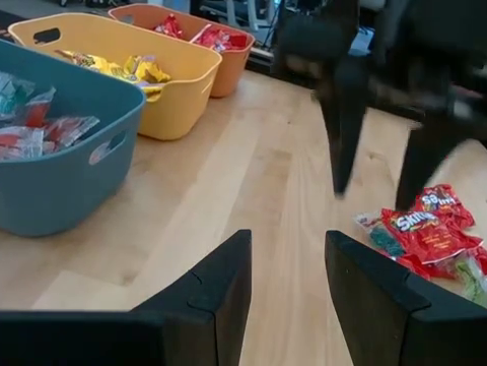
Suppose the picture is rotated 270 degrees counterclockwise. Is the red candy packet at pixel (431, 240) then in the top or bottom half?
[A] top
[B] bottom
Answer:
B
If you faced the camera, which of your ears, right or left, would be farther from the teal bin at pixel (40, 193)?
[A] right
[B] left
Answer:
B
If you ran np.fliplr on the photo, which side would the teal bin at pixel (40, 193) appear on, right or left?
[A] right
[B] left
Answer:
A
